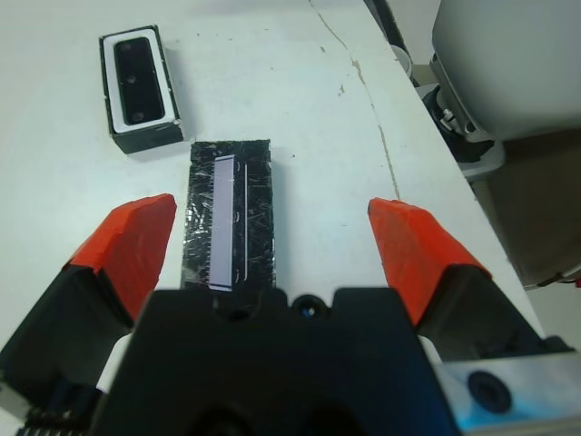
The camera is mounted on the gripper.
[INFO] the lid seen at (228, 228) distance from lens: 159mm
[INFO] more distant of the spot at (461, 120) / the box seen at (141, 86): the spot at (461, 120)
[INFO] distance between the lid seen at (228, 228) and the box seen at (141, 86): 136mm
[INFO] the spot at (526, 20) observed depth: 175mm
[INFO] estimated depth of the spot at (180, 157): 206mm
